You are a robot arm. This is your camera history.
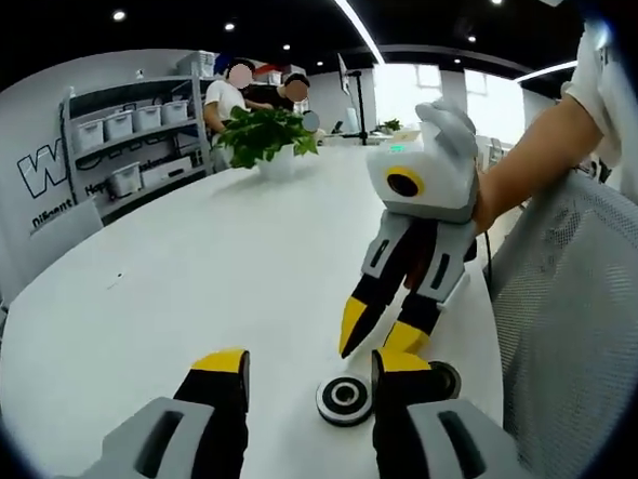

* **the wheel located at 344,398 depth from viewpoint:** 0.13 metres.
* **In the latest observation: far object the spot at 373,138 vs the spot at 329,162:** The spot at 373,138.
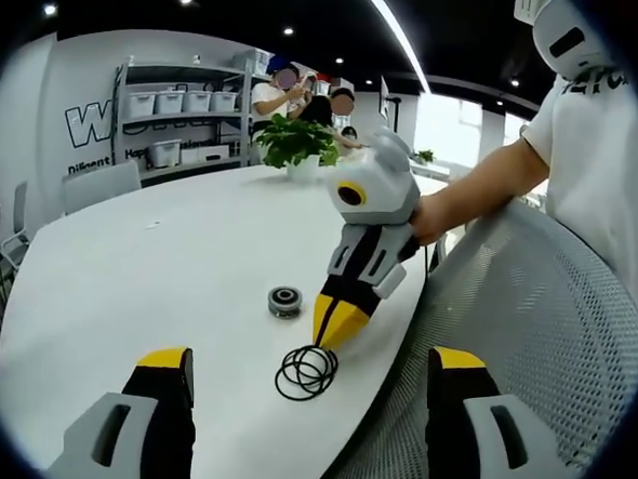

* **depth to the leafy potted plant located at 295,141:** 0.87 metres.
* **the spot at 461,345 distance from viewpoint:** 0.17 metres.
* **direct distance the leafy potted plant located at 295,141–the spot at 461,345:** 0.89 metres.
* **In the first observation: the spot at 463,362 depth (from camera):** 0.15 metres.
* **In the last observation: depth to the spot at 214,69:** 1.74 metres.
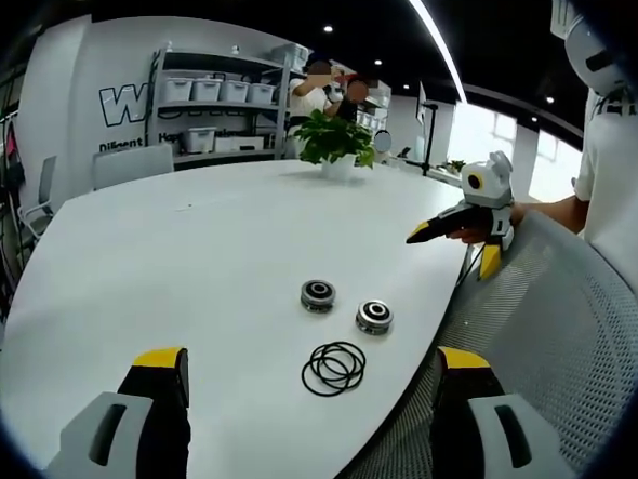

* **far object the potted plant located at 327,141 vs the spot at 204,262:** The potted plant located at 327,141.
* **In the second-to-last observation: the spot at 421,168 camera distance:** 3.27 metres.
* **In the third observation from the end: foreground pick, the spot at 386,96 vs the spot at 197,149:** The spot at 197,149.
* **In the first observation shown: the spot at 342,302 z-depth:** 0.25 metres.
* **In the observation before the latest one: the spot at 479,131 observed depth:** 3.81 metres.
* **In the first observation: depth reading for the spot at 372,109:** 4.54 metres.
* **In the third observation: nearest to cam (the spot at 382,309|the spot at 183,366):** The spot at 183,366.
